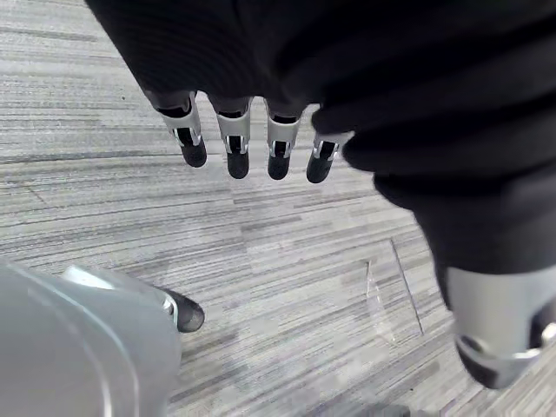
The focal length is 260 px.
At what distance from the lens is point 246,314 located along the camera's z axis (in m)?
0.555

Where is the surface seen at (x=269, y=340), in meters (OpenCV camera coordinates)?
(-0.030, 0.265, 0.560)

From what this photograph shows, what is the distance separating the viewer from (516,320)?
0.108m

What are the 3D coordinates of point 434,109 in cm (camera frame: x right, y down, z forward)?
(4.9, -3.5, 8.4)

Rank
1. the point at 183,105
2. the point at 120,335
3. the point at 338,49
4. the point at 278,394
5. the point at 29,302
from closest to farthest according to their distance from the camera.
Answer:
the point at 338,49 → the point at 183,105 → the point at 29,302 → the point at 120,335 → the point at 278,394

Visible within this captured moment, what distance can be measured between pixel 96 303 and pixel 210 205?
393 millimetres

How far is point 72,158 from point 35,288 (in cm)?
43.9

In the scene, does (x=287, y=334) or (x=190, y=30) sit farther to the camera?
(x=287, y=334)

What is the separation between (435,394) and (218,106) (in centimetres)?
90.7

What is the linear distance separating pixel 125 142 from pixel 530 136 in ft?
2.080

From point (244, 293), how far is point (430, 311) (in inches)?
22.44

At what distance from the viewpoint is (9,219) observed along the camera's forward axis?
0.435 metres

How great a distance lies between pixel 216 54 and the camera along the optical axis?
71 mm

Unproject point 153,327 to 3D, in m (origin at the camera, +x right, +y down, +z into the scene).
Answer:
(-0.126, 0.106, 0.251)

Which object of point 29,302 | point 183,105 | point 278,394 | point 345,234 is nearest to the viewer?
point 183,105

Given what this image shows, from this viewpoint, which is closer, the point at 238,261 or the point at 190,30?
the point at 190,30

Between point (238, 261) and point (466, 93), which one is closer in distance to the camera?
point (466, 93)

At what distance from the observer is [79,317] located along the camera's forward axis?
0.592ft

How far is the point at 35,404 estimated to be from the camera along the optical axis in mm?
144

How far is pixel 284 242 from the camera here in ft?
2.089

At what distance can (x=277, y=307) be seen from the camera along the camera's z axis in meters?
0.586

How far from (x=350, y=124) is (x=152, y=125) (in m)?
0.621

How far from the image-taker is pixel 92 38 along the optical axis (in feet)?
1.865
